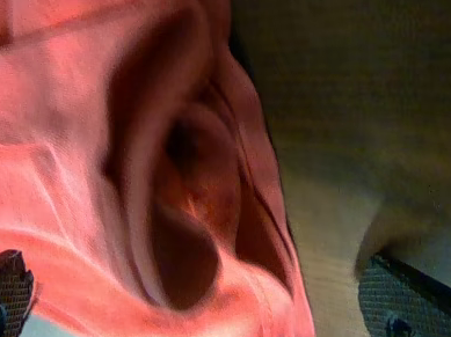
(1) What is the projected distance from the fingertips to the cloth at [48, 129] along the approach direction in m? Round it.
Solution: 0.04 metres
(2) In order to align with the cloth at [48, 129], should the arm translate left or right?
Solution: left
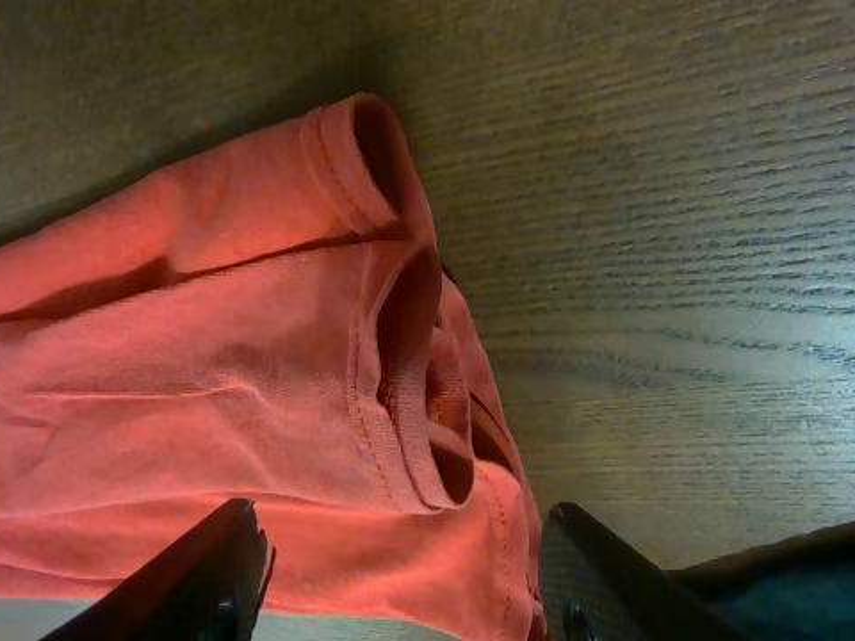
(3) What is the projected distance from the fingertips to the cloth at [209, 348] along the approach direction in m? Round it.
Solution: 0.07 metres
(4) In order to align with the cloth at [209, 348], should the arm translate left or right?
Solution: left
